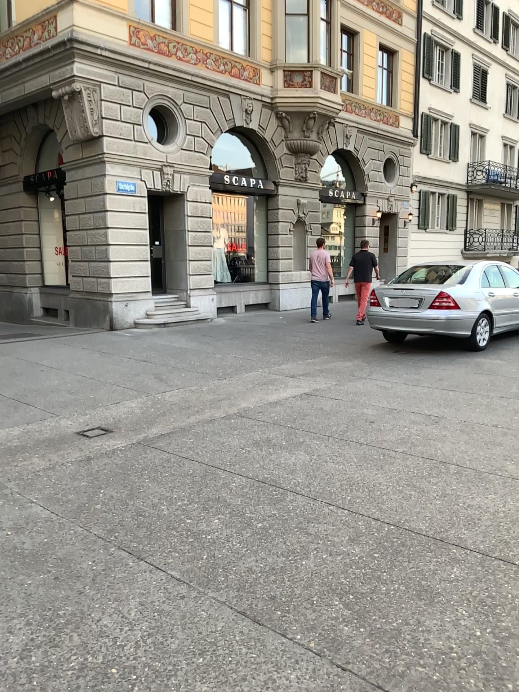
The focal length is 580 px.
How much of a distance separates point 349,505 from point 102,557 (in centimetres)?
142

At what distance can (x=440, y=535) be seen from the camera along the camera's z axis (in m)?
3.03

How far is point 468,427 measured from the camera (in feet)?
15.9

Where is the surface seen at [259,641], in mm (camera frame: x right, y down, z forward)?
(-4, 1147, 2230)

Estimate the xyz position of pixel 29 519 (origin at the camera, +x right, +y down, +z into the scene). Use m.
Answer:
(-1.34, 1.02, 3.35)

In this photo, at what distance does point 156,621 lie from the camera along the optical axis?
2359mm

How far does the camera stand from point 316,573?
2693 millimetres

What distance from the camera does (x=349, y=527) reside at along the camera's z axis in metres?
3.15

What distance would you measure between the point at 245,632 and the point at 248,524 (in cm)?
93

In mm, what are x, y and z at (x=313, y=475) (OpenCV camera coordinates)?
(360, 895, 3916)

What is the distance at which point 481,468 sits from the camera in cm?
394

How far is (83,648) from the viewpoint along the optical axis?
2217mm

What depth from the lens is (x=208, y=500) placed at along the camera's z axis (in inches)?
139

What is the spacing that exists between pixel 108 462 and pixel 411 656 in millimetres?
2697

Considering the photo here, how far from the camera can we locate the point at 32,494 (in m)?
3.68
